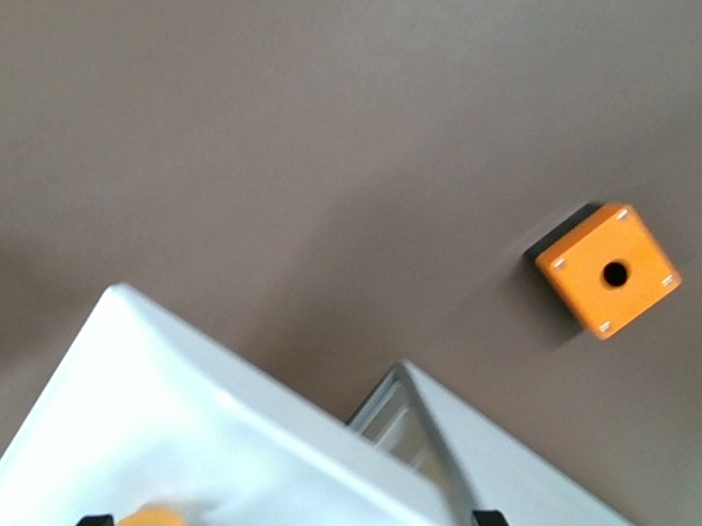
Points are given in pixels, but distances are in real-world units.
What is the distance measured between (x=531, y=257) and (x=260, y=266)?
0.230 meters

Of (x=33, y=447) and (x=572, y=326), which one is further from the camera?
(x=572, y=326)

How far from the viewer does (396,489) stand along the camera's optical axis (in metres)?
0.273

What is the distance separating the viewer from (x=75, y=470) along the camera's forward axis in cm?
30.8

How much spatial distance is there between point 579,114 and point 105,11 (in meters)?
0.386

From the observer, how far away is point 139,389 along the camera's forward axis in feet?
0.991

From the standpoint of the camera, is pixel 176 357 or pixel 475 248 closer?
pixel 176 357

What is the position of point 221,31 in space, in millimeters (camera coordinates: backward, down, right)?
(-481, -181, -102)

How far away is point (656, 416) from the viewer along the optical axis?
1.798ft

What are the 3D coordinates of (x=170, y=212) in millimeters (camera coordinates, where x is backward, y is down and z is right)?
(-501, -42, -150)

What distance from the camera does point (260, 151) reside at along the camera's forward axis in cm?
49.7

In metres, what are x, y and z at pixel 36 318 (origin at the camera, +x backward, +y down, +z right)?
(-0.510, 0.048, -0.273)

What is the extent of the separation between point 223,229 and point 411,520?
1.024 feet

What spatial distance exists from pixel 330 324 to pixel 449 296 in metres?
0.105

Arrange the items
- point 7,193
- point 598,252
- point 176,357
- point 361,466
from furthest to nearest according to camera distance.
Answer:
point 7,193 > point 598,252 > point 176,357 > point 361,466

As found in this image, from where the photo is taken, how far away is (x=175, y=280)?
1.672ft

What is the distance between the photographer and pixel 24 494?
30.8 centimetres

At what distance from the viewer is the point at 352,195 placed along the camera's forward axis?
19.88 inches

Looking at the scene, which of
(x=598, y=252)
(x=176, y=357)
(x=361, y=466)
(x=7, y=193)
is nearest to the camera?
(x=361, y=466)

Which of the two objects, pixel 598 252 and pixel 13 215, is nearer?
pixel 598 252

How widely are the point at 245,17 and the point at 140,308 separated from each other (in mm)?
283

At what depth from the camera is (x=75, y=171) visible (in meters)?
0.492

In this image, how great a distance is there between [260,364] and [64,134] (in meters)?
0.249
